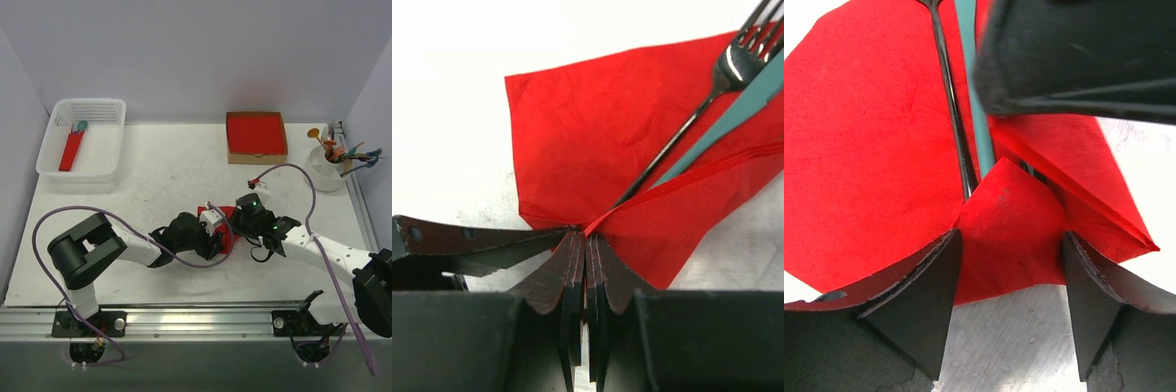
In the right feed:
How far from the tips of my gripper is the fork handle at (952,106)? approx 71 mm
